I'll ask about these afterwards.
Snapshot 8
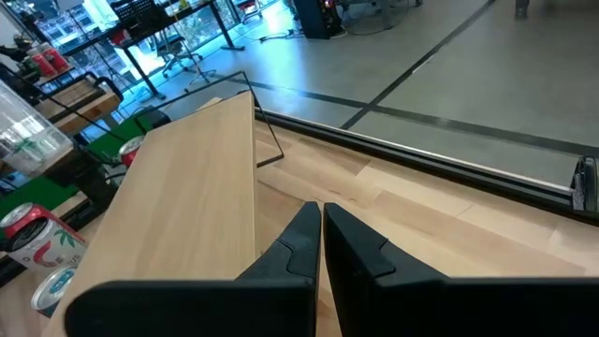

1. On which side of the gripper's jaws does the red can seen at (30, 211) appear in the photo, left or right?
left
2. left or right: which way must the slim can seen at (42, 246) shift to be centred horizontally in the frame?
right
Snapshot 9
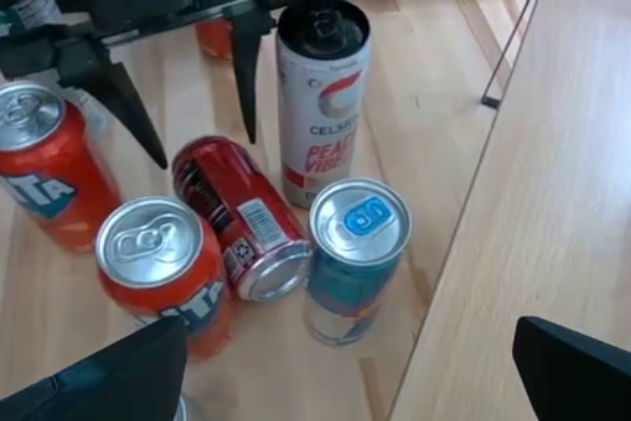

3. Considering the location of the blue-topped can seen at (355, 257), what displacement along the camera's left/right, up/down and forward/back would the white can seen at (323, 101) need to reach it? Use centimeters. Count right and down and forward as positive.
[+1.5, +9.5, -5.5]
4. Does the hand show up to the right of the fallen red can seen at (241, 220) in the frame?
yes
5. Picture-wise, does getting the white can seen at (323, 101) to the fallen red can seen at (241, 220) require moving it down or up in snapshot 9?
down
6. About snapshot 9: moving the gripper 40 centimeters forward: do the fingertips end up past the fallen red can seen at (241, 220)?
yes
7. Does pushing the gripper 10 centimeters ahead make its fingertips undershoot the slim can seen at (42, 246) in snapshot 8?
yes
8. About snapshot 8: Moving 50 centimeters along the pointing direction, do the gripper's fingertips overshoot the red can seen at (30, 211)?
yes
